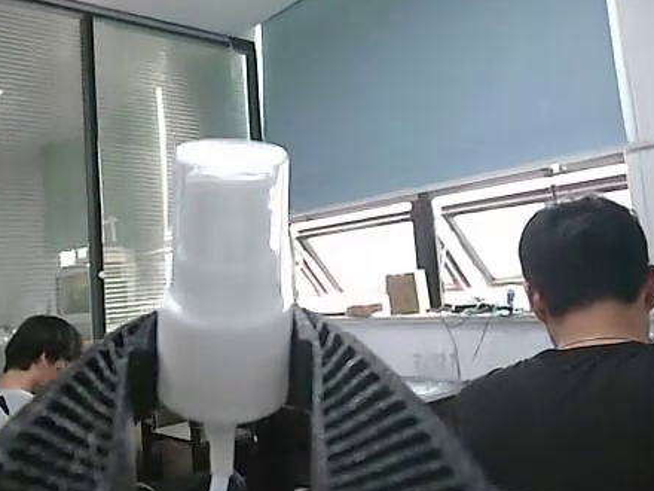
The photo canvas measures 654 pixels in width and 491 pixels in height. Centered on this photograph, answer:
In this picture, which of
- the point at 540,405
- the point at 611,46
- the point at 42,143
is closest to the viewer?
the point at 540,405

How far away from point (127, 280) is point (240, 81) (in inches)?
45.80

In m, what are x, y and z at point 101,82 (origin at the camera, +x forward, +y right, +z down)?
(2.923, -1.010, -0.731)

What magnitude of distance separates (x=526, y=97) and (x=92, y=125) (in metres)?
1.784

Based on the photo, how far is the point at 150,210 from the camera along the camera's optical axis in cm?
302.5

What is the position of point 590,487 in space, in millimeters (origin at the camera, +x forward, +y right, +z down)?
(796, 288, 264)

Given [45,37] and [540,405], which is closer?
[540,405]

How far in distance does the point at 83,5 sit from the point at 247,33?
0.805 metres

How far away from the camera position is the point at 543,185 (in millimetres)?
2442

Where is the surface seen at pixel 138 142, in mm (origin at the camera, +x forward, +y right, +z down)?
(3012, -861, -473)

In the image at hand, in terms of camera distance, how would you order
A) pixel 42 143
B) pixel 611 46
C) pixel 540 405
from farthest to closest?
pixel 42 143 > pixel 611 46 > pixel 540 405

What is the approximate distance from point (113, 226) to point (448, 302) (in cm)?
145.9

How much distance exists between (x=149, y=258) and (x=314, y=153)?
0.883 metres

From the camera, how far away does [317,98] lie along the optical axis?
3015 mm

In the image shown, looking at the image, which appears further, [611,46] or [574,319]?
[611,46]

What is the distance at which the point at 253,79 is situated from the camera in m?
3.399

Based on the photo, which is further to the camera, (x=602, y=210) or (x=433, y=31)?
(x=433, y=31)

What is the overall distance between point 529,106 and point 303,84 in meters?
1.117

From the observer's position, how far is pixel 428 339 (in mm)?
2725

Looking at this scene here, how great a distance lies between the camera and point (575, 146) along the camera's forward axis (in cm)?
223.9

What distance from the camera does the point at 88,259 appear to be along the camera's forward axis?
9.156 feet

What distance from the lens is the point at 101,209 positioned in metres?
2.875

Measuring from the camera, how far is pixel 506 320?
8.313 feet
